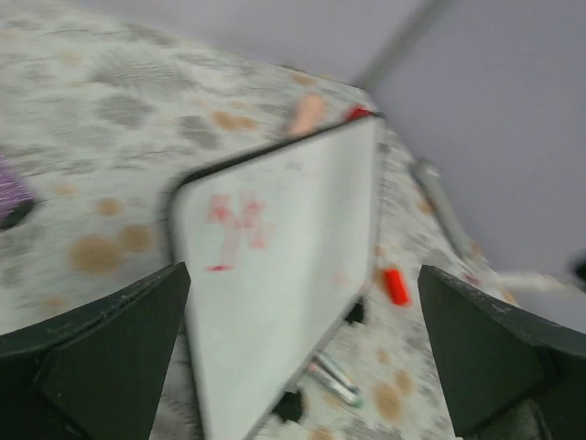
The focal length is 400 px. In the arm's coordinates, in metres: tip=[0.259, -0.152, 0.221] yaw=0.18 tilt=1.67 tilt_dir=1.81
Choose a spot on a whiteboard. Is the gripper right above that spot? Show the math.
Whiteboard: pixel (274, 225)
Going straight down, the gripper lands at: (137, 435)
Offset right in the picture ≈ 0.020 m
Offset up in the picture ≈ 0.098 m
Picture right, in the arm's axes = (cos(yaw), sin(yaw)) = (cos(0.18), sin(0.18)) = (0.984, 0.179)
Picture up, in the arm's axes = (-sin(yaw), cos(yaw)) = (-0.179, 0.984)
Move = offset right × picture right + offset up × picture up = 0.020 × (0.984, 0.179) + 0.098 × (-0.179, 0.984) = (0.002, 0.100) m
New position = tip + move = (0.259, -0.152) + (0.002, 0.100) = (0.261, -0.052) m
Distance to move = √(0.002² + 0.100²) = 0.100 m
Lined up (within 0.02 m)? 0.100 ≥ 0.02, so no
